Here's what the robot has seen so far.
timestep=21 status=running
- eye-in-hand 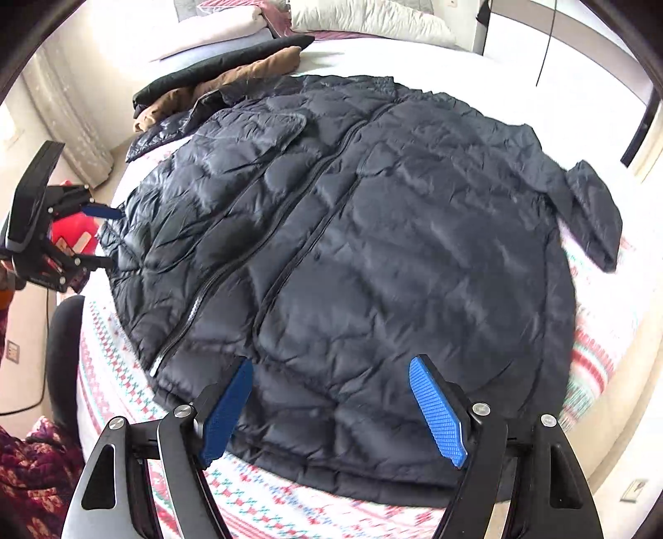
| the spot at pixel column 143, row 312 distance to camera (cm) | 18 |
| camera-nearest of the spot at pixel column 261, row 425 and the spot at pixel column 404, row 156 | spot at pixel column 261, row 425 |
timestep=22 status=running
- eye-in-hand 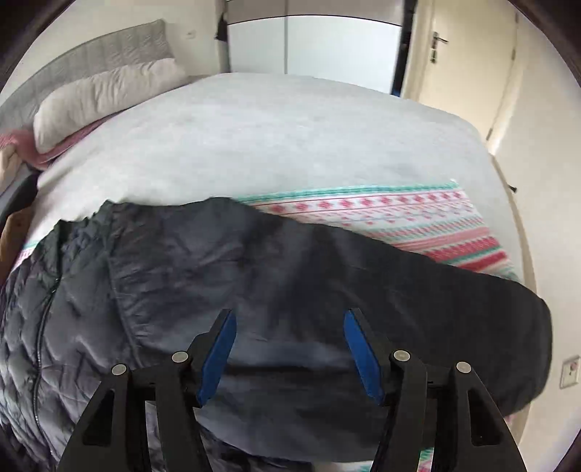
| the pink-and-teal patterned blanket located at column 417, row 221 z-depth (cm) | 23 |
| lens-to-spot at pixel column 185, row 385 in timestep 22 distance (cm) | 6 |
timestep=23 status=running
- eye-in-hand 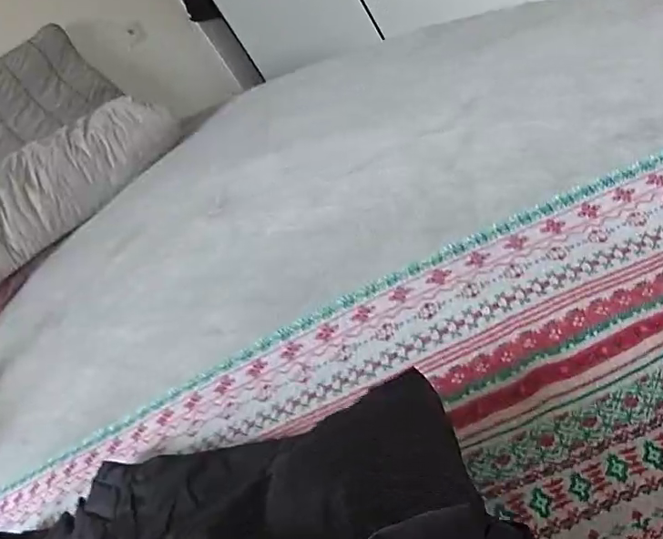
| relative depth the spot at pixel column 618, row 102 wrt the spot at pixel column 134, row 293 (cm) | -22 |
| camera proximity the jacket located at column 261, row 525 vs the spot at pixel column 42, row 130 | jacket located at column 261, row 525 |
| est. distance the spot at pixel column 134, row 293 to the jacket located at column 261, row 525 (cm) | 50 |
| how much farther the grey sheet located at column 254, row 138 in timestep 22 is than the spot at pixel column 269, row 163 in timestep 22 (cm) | 6 |
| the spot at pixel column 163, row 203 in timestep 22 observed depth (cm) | 27 |
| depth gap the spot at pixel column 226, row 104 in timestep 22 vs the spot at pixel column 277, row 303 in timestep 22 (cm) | 34 |
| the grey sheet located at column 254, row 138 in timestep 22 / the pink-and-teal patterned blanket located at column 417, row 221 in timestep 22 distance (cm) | 31 |
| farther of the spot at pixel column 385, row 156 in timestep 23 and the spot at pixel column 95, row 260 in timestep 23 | spot at pixel column 95, row 260 in timestep 23 |
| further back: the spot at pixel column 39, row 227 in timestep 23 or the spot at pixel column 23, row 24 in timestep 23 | spot at pixel column 23, row 24 in timestep 23 |
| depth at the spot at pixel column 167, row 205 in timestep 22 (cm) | 26 |
